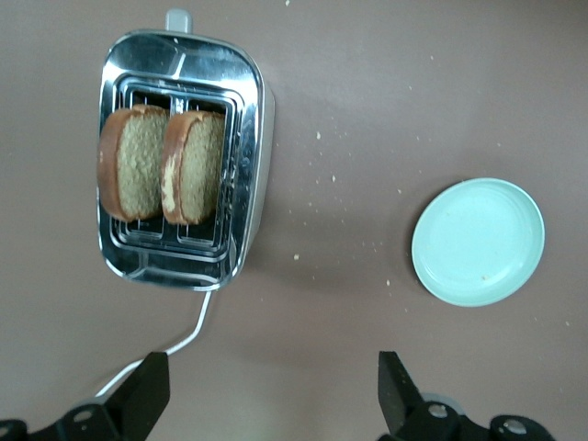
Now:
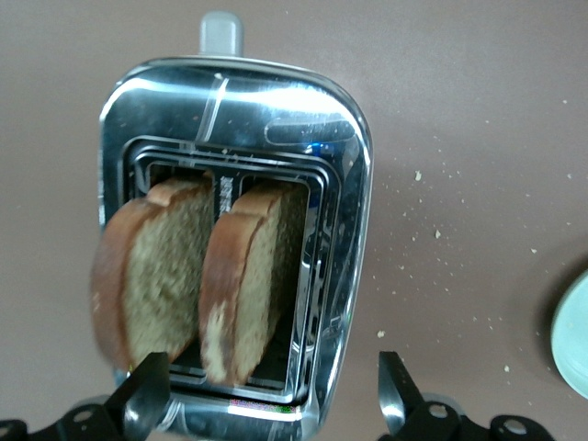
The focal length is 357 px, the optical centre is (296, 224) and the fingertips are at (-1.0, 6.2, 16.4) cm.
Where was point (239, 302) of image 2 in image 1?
[183, 158]
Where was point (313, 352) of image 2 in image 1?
[230, 214]
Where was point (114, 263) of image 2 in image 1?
[113, 132]
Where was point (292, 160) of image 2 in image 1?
[217, 90]
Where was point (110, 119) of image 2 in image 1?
[109, 62]
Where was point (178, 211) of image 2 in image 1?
[149, 119]
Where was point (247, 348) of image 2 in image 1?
[188, 198]
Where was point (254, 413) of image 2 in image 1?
[194, 257]
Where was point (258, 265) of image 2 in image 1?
[196, 147]
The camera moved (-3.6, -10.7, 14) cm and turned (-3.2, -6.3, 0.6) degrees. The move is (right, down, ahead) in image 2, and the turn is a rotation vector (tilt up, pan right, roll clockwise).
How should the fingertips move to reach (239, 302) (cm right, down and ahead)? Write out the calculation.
In image 1: (183, 158)
Lens distortion: small
Without the rotation = (183, 158) rotated by (3.2, 6.3, -0.6) degrees = (223, 140)
Disparity in y = 140 - 302 = -162 px
Pixels from centre = 140 - 224 = -84 px
Depth = (focal length × move down - pixels from centre × move ahead) / disparity = (357 × (-10.7) - (-84) × 14) / (-162) = (-3819.9 - (-1176)) / (-162) = -2643.9 / (-162) = 16.3 cm
Right of the camera = (x - centre x) × depth / focal length = (239 - 296) × 16.3 / 357 = -2.6 cm
Down from the camera = (y - centre y) × depth / focal length = (302 - 224) × 16.3 / 357 = 3.6 cm
Offset = (right, down, depth) - fingertips = (-2.6, 3.6, 16.3) - (-1.0, 6.2, 16.4) = (-1.6, -2.6, -0.1) cm
Between the fingers? no
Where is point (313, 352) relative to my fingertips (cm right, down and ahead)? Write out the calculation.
In image 1: (230, 214)
Lens distortion: small
Without the rotation = (230, 214) rotated by (3.2, 6.3, -0.6) degrees = (270, 195)
Disparity in y = 195 - 352 = -157 px
Pixels from centre = 195 - 224 = -29 px
Depth = (focal length × move down - pixels from centre × move ahead) / disparity = (357 × (-10.7) - (-29) × 14) / (-157) = (-3819.9 - (-406)) / (-157) = -3413.9 / (-157) = 21.7 cm
Right of the camera = (x - centre x) × depth / focal length = (313 - 296) × 21.7 / 357 = 1.0 cm
Down from the camera = (y - centre y) × depth / focal length = (352 - 224) × 21.7 / 357 = 7.8 cm
Offset = (right, down, depth) - fingertips = (1.0, 7.8, 21.7) - (-1.0, 6.2, 16.4) = (2.0, 1.6, 5.3) cm
Between the fingers? no
